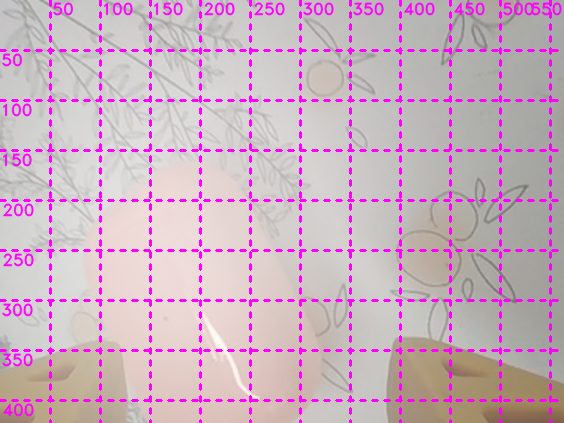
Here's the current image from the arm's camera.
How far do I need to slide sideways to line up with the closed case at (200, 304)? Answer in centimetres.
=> left 1.1
